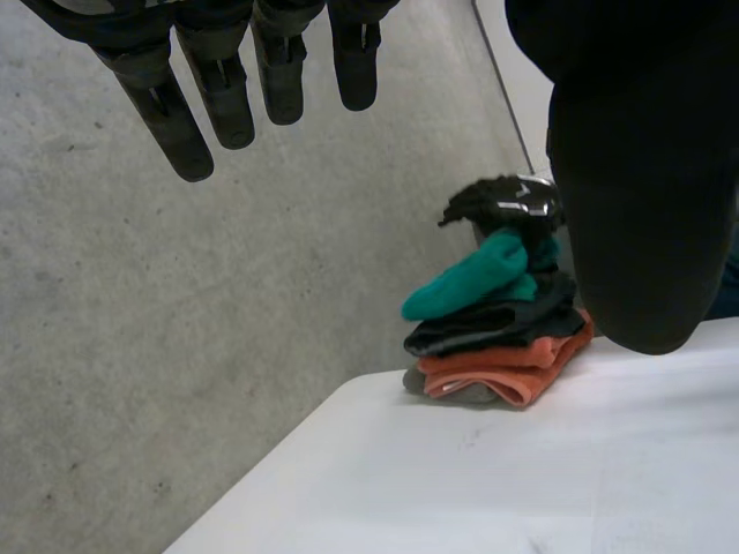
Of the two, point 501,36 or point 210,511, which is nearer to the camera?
point 210,511

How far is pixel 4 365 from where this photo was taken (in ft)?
1.73

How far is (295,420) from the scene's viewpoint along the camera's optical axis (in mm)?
850

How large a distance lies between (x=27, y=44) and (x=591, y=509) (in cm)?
89.0

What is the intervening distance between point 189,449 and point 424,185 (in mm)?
1101

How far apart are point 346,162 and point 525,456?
0.88m

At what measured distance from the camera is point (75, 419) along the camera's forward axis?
0.57m

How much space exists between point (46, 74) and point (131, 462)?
0.56 meters

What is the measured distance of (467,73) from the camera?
212.2 cm

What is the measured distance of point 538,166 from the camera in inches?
100.81

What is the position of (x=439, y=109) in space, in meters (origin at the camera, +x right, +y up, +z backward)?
(0.266, 0.667, -1.753)

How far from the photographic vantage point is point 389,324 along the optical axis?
3.826 ft

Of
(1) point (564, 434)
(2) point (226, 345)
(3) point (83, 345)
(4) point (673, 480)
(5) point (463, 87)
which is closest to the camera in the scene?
(4) point (673, 480)

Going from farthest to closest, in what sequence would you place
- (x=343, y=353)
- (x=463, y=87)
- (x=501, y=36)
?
(x=501, y=36)
(x=463, y=87)
(x=343, y=353)

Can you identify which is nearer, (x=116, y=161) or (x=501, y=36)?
(x=116, y=161)

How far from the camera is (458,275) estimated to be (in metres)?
0.61

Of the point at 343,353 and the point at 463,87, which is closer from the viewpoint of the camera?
the point at 343,353

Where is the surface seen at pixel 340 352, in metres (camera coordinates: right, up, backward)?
(-0.067, -0.157, -0.994)

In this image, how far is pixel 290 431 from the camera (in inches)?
32.87

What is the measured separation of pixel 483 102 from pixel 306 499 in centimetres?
209.5

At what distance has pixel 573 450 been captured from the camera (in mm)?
475

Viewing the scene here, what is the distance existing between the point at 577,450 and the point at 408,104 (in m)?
1.33

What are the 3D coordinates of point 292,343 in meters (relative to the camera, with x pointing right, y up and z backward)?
(-0.153, -0.123, -0.890)
